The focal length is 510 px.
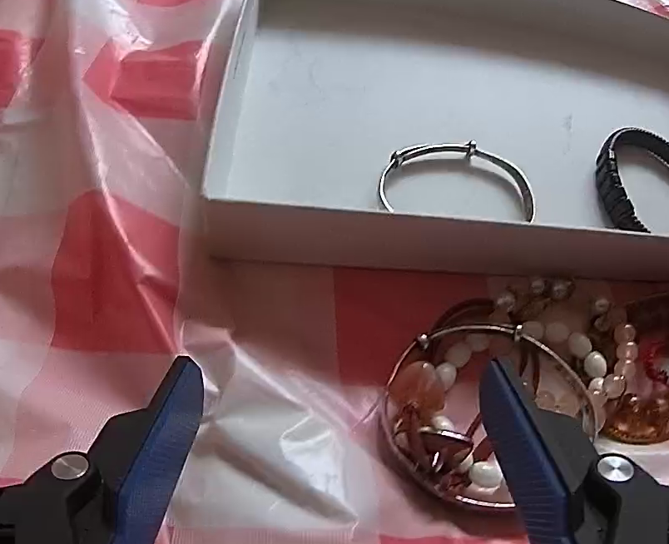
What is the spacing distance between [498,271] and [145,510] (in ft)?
0.477

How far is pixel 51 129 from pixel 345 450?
0.170 meters

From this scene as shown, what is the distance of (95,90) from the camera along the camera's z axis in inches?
7.46

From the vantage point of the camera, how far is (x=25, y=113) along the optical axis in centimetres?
19.6

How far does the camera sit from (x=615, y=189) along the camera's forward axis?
204mm

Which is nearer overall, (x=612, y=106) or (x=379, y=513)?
(x=379, y=513)

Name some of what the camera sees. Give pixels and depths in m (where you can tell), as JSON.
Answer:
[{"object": "shallow white box", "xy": [257, 225], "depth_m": 0.160}, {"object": "black braided bracelet", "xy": [658, 185]}, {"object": "thin silver bangle", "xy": [456, 185]}]

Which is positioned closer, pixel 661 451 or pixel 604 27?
pixel 661 451

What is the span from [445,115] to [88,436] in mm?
198

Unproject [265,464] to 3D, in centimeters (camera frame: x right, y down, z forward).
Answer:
(-1.8, 5.1, 12.7)

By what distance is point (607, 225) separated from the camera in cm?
20.6

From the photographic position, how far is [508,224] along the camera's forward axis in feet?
0.519

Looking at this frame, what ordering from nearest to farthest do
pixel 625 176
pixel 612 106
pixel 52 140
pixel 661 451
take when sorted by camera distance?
pixel 661 451 < pixel 52 140 < pixel 625 176 < pixel 612 106

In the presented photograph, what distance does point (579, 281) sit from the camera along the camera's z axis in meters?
0.185

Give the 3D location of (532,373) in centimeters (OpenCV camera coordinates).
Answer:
(6.7, 3.5, 16.4)

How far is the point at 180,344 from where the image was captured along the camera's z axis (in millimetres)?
147

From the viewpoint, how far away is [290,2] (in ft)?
0.848

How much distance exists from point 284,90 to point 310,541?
0.617 ft
